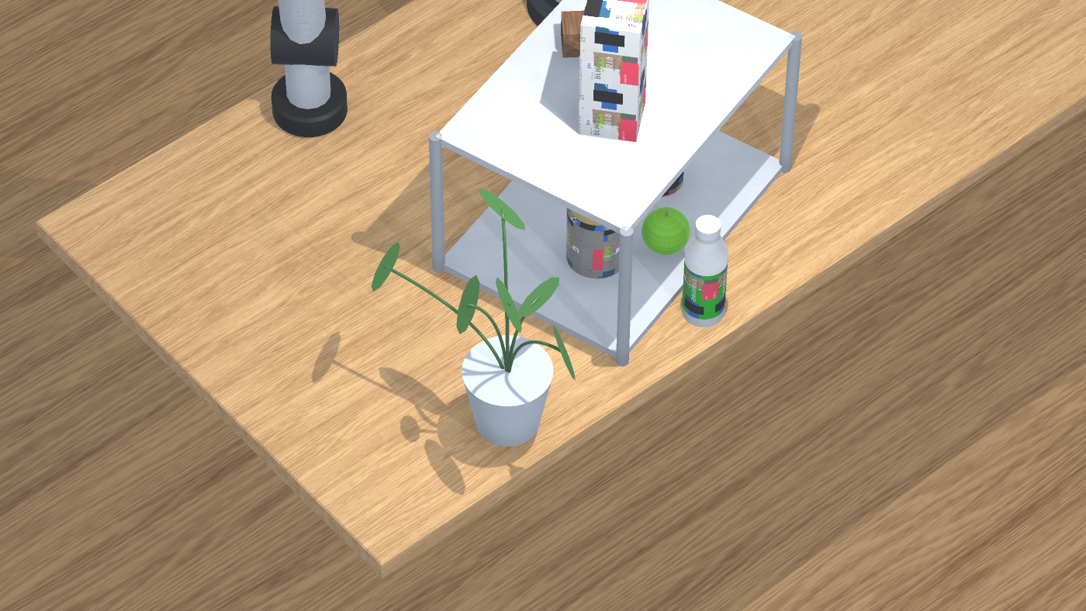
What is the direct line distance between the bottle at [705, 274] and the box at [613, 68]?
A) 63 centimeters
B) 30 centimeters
B) 30 centimeters
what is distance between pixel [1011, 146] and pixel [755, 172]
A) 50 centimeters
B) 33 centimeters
B) 33 centimeters
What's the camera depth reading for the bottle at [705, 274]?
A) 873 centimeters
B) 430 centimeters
B) 430 centimeters
